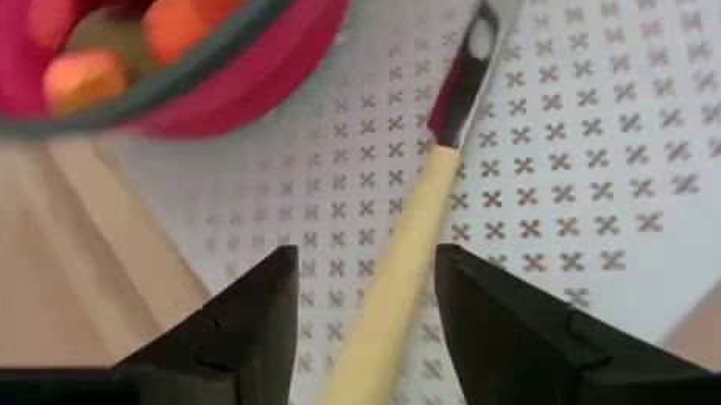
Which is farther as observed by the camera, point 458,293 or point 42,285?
point 42,285

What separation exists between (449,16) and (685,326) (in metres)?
0.133

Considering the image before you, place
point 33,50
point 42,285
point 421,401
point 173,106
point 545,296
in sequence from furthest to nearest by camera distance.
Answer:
point 42,285
point 33,50
point 421,401
point 173,106
point 545,296

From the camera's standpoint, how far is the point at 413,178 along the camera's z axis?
0.187 metres

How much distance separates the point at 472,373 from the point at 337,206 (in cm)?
11.1

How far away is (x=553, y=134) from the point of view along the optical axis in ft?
0.576

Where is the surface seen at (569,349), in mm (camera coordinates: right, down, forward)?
(25, 18, 65)

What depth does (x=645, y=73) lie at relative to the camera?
172 mm

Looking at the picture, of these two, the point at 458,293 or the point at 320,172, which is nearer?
the point at 458,293

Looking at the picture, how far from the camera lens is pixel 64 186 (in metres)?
0.439

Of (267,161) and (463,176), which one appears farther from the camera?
(267,161)

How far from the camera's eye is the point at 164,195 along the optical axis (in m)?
0.221

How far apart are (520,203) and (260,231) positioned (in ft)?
0.321

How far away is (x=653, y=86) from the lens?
17.0 cm

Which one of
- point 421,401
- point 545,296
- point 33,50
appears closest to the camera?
point 545,296

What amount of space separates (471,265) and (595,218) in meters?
0.088

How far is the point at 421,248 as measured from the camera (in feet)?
0.547

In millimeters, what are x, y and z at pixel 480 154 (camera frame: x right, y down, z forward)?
(42, -17, 182)

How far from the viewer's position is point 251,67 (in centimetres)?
16.0

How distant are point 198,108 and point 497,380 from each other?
130 millimetres

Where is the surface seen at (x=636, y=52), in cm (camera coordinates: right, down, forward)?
(9.3, -5.1, 17.5)

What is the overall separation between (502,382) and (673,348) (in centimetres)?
9.6

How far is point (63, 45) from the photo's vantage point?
195 millimetres
